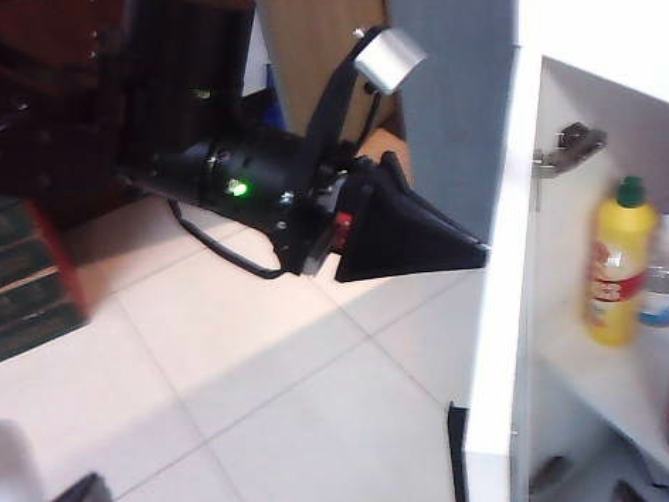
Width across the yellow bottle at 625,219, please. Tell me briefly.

Approximately 5.9 cm.

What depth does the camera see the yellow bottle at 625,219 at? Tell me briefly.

67.9 cm.

